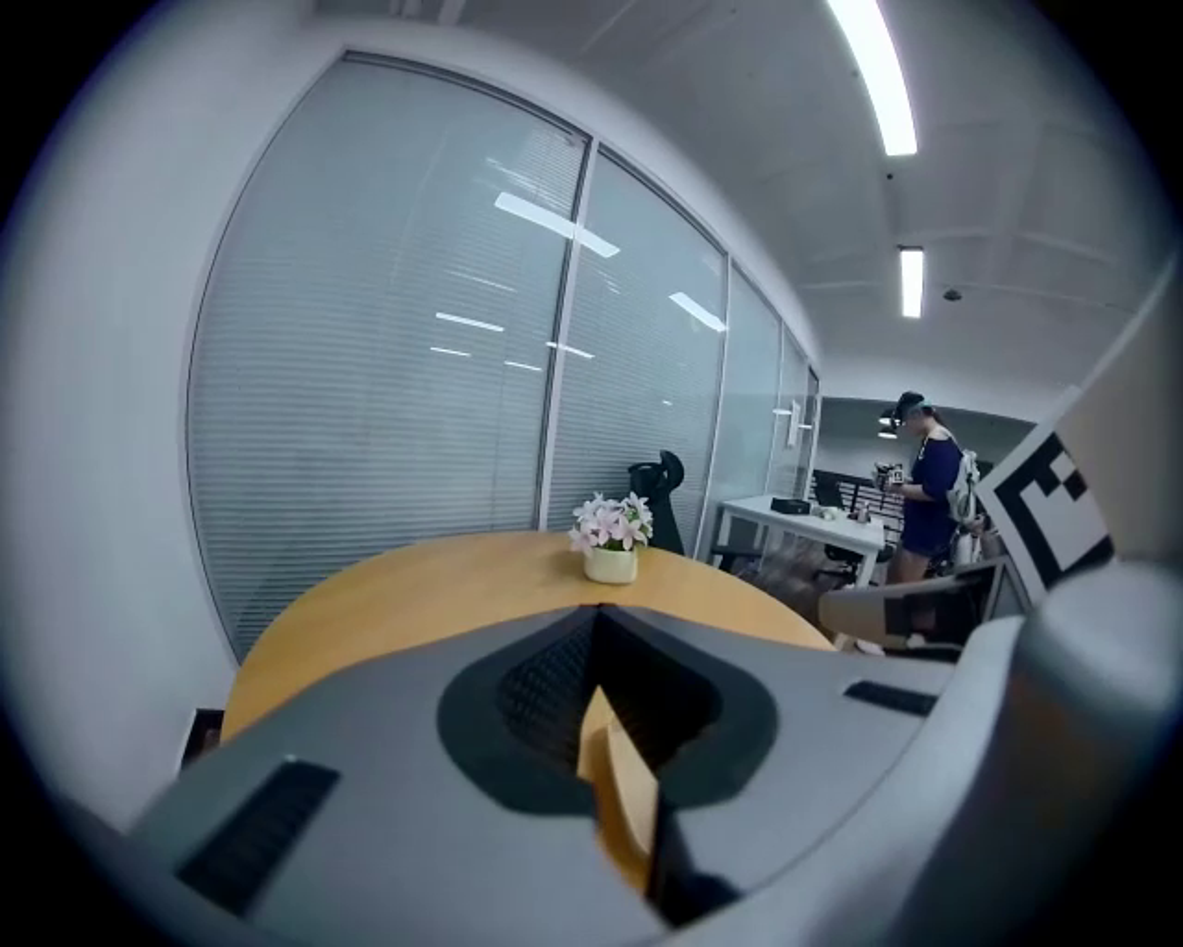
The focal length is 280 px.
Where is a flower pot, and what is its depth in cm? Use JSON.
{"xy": [610, 566], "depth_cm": 60.4}
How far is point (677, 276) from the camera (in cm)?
115.5
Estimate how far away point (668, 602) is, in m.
0.548
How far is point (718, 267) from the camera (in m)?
1.348
